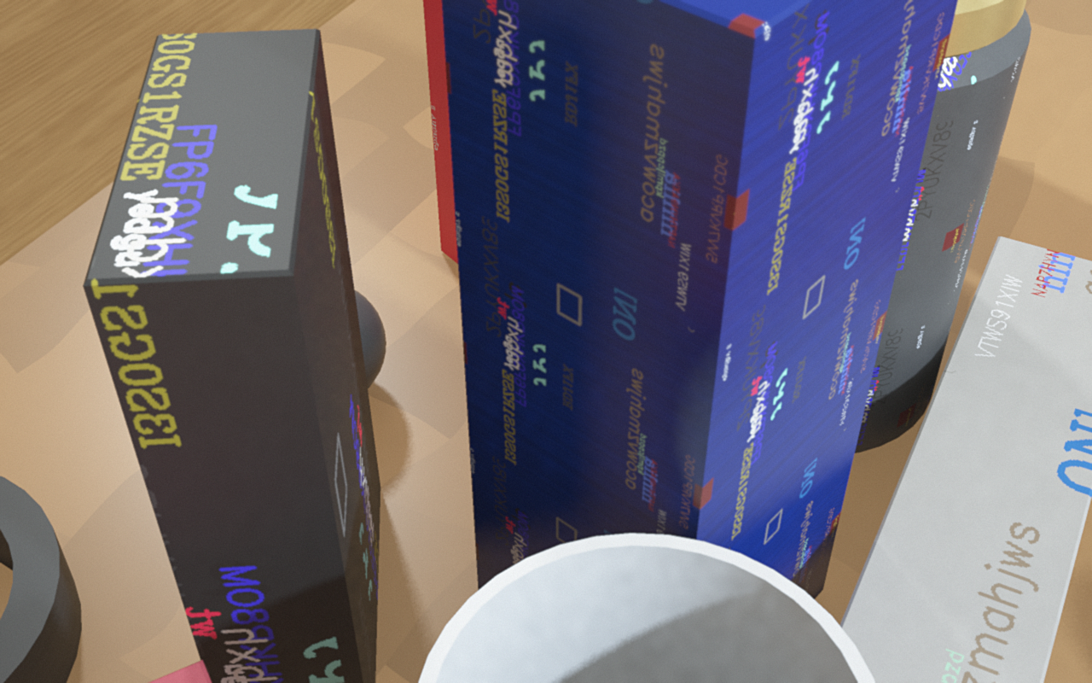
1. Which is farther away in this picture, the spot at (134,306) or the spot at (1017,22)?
spot at (1017,22)
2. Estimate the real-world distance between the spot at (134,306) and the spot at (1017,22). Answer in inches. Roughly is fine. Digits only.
9
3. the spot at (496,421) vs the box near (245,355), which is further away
spot at (496,421)
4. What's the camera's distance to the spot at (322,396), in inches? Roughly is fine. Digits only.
10
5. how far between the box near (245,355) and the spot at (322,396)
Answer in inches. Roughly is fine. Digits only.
1
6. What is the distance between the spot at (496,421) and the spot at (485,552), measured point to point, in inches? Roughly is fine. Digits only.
2
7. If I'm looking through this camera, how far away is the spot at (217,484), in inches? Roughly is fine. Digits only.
10
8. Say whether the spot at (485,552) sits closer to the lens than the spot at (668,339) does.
no
